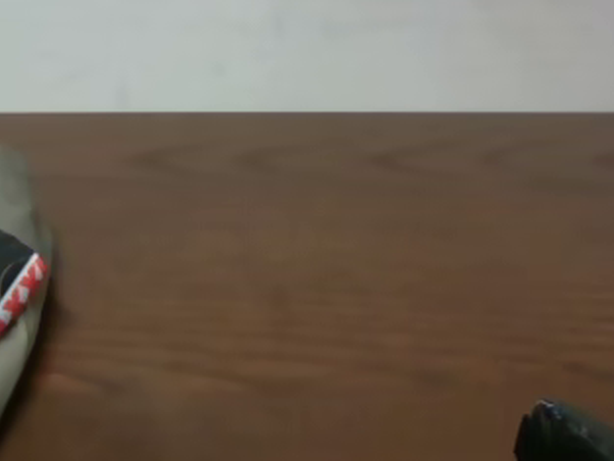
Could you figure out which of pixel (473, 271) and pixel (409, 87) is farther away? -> Pixel (409, 87)
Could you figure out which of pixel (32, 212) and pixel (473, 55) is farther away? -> Pixel (473, 55)
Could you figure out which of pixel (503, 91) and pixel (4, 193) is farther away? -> Pixel (503, 91)
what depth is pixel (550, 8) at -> ~23.6 in
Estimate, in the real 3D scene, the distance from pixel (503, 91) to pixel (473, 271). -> ~11.0 in
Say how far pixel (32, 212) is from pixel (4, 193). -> ~0.7 in
